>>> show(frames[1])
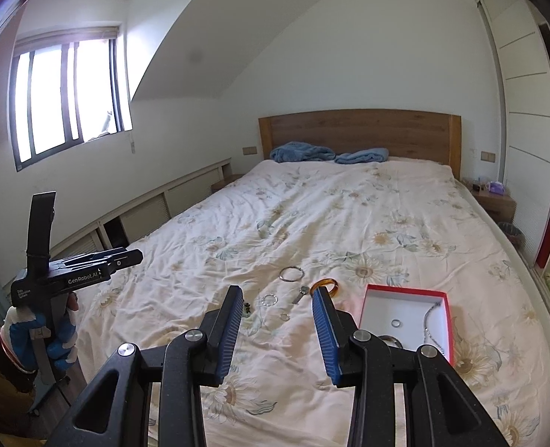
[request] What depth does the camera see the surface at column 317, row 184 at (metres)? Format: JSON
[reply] {"result_m": 1.34}
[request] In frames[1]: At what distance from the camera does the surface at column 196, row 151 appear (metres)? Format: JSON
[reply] {"result_m": 2.01}
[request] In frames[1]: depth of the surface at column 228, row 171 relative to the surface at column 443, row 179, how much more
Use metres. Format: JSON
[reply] {"result_m": 1.29}
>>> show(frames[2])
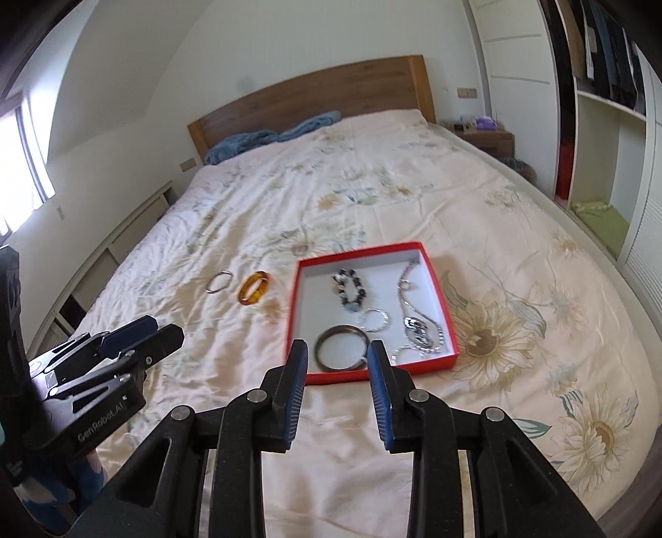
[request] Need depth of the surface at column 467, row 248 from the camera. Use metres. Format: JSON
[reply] {"result_m": 0.39}
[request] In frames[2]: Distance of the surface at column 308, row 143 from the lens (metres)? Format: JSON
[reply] {"result_m": 1.22}
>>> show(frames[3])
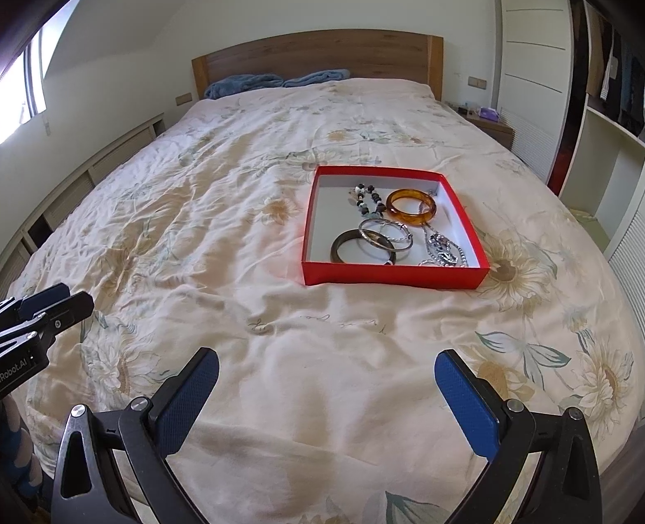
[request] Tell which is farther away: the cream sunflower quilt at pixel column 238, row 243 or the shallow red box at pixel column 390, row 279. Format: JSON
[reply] {"result": "cream sunflower quilt"}
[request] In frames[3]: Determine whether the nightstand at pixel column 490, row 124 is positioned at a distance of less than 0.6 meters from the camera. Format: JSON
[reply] {"result": false}
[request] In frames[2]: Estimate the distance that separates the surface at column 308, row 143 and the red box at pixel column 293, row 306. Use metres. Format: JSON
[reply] {"result_m": 1.16}
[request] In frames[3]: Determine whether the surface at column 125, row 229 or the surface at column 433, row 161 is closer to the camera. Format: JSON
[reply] {"result": "surface at column 125, row 229"}
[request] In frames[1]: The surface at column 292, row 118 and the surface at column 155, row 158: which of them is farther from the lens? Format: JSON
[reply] {"result": "surface at column 292, row 118"}
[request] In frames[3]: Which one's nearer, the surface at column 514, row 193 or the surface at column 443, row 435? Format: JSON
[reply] {"result": "surface at column 443, row 435"}
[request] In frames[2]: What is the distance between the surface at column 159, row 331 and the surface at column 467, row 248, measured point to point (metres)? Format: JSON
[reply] {"result_m": 0.43}
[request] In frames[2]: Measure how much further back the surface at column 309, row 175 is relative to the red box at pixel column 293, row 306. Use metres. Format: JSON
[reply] {"result_m": 0.52}
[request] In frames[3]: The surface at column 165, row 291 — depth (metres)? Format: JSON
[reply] {"result_m": 0.29}
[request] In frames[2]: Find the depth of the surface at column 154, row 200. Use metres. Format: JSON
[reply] {"result_m": 1.71}
